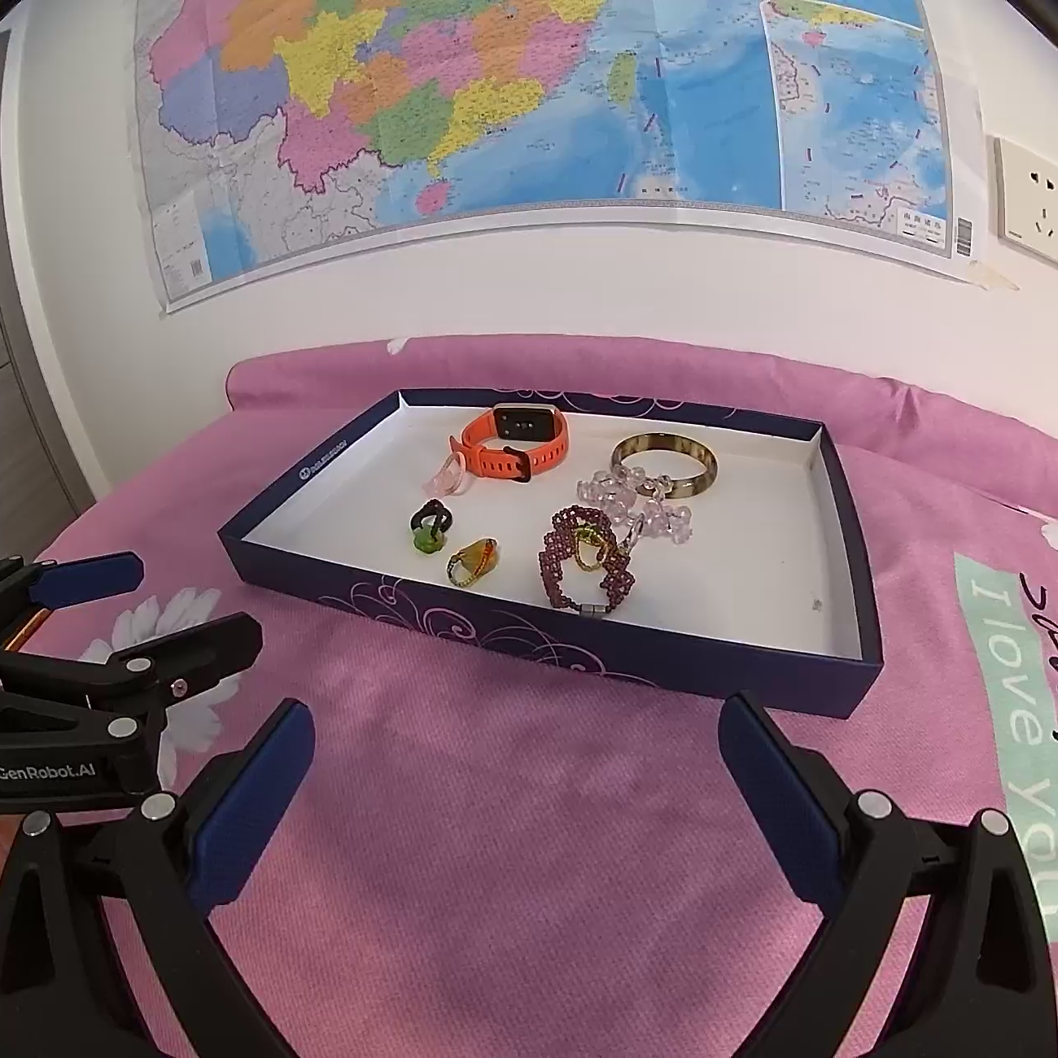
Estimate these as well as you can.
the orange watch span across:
7 centimetres
